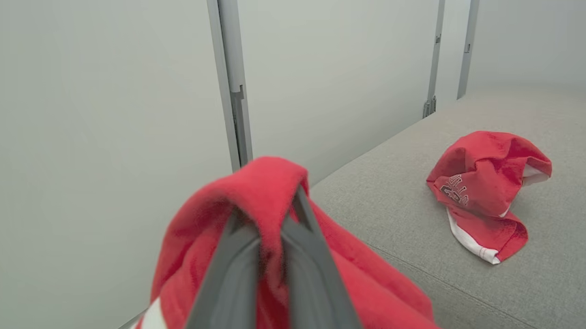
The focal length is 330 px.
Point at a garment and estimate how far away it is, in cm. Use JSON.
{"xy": [493, 163], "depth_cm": 44.8}
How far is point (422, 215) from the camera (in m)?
0.513
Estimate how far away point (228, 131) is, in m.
0.794
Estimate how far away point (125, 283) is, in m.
0.692
